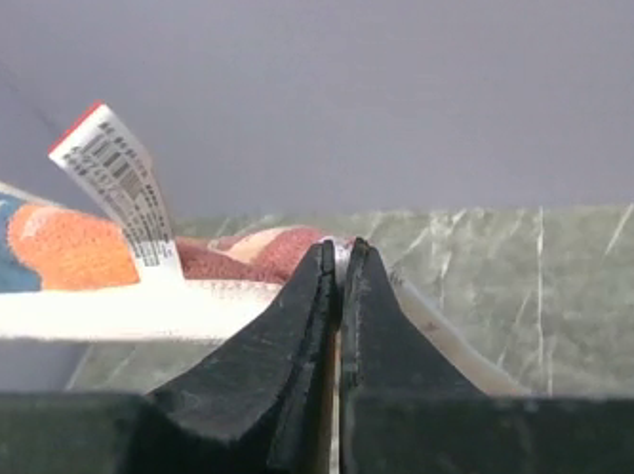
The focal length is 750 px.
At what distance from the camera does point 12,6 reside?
798 mm

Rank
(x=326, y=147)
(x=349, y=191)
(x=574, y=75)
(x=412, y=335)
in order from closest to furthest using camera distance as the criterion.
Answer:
(x=412, y=335), (x=574, y=75), (x=326, y=147), (x=349, y=191)

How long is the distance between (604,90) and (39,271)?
522 millimetres

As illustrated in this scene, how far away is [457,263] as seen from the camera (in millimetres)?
775

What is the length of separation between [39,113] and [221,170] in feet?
0.82

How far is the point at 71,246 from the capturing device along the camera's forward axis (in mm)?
219

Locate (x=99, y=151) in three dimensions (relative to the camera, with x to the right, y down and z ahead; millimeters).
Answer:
(-46, -18, 160)

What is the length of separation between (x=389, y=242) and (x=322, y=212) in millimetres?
115

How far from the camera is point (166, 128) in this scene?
2.913 feet

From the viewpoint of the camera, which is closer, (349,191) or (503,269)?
(503,269)

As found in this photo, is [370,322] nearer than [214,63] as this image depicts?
Yes

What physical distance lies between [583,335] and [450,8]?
31.1 centimetres

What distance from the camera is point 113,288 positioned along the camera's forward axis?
20.4 cm

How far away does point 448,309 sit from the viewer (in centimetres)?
74.7

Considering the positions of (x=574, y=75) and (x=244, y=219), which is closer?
(x=574, y=75)

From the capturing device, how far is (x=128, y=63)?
31.87 inches

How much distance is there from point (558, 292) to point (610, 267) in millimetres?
53

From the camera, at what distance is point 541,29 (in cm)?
58.3

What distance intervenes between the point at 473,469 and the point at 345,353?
0.201 feet

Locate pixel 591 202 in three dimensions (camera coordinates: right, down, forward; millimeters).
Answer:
(277, -34, 736)

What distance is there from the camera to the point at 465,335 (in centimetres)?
71.9

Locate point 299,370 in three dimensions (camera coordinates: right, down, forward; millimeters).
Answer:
(-2, 15, 88)

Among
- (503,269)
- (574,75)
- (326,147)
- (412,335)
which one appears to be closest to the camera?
(412,335)
